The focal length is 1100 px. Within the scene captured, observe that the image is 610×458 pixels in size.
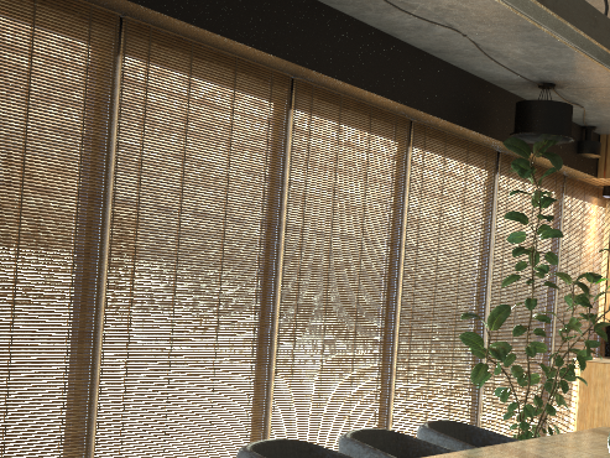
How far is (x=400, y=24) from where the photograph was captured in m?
7.17

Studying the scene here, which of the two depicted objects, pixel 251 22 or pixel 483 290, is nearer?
pixel 251 22

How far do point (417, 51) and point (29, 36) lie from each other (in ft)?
10.4

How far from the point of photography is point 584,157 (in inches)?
407

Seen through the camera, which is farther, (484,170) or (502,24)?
(484,170)

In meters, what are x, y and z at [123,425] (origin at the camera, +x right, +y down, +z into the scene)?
(-0.96, 1.04, 5.89)

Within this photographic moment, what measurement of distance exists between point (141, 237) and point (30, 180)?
78 cm

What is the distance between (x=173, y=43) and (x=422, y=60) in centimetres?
228

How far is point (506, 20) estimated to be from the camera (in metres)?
6.81

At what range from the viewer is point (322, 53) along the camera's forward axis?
6.85 metres

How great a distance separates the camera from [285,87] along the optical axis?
6.95 m

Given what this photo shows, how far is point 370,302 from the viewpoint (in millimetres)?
7805

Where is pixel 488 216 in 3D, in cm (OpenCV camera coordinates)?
(155, -11, 925)

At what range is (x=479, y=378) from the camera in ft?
29.2

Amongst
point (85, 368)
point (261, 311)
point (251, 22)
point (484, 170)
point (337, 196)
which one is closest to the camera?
point (85, 368)

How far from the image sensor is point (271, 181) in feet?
22.5

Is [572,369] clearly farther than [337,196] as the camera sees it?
Yes

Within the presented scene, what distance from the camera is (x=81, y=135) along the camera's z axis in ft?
18.5

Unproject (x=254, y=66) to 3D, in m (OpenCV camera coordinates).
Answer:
(-0.29, -0.96, 6.71)

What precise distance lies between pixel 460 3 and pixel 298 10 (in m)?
0.96

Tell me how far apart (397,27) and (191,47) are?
1617 mm

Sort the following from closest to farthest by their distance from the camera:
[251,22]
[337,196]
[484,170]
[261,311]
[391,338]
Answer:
1. [251,22]
2. [261,311]
3. [337,196]
4. [391,338]
5. [484,170]

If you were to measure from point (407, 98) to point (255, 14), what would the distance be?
1.70m
